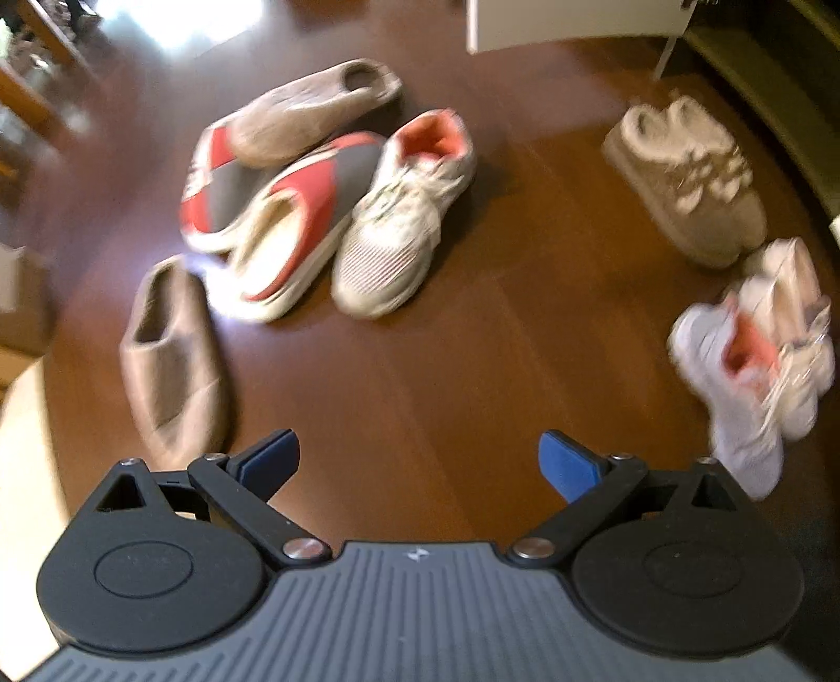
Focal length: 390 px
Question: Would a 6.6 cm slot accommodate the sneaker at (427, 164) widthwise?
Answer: No

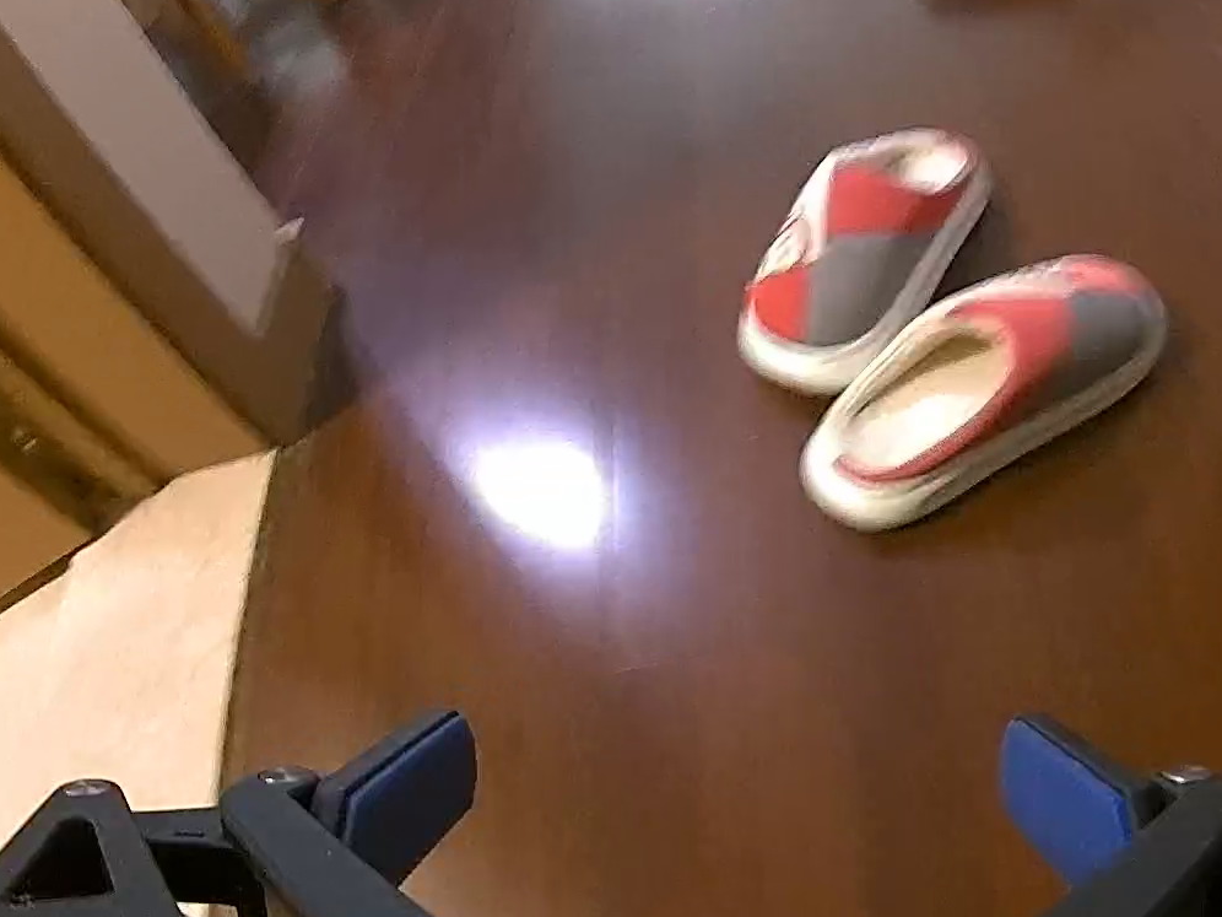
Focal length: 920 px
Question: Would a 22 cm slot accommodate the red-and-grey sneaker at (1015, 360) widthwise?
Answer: Yes

